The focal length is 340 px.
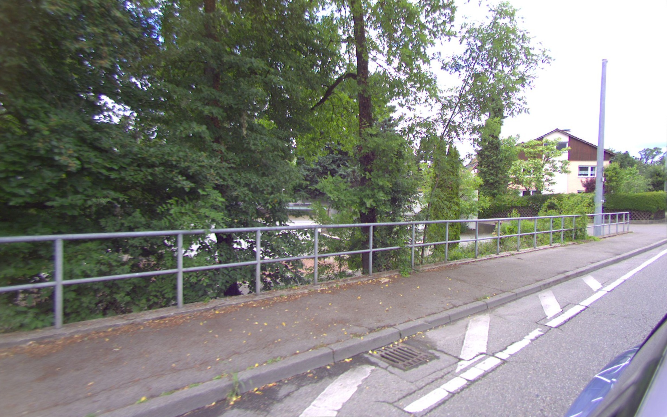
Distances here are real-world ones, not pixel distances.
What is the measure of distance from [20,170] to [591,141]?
46.1m

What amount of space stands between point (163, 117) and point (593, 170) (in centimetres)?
4385

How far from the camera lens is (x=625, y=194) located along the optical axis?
26.2 m

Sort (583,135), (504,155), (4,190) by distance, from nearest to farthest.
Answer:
(4,190), (504,155), (583,135)

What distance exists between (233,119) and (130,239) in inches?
108

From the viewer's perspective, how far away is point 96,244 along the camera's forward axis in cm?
420

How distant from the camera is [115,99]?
15.9 ft

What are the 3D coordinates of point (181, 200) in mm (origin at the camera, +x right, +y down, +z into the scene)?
(-2411, -68, 5634)

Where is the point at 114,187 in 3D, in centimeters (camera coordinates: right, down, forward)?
(-322, -24, 518)

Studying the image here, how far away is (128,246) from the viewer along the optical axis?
15.3 ft

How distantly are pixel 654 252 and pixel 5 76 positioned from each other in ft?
53.0

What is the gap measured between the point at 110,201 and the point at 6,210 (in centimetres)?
116

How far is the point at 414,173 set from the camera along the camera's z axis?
7.68 meters

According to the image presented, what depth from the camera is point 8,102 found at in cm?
346

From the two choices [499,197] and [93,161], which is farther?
[499,197]

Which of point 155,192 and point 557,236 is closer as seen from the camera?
point 155,192

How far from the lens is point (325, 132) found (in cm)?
1132

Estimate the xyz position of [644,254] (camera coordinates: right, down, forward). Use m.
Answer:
(9.87, 1.50, 10.80)

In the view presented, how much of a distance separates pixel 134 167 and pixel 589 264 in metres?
9.78

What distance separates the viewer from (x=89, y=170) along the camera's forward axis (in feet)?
13.0

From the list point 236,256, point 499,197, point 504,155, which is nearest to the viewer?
point 236,256

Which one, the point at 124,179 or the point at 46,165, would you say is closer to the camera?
the point at 46,165

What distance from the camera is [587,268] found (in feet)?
26.2
